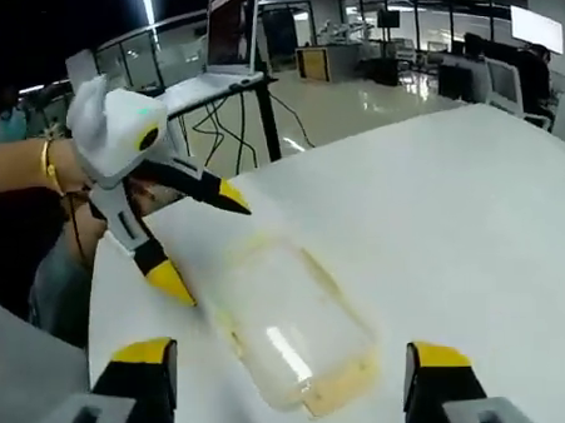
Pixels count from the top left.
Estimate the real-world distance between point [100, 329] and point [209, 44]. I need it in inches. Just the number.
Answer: 28.4
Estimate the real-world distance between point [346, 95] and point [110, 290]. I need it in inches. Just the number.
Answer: 157.3
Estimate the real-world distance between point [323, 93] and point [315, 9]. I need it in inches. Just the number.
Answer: 109.9
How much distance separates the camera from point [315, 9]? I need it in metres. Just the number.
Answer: 4.629
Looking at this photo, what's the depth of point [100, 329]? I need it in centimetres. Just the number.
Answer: 23.3
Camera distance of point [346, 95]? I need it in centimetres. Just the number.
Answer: 362.0
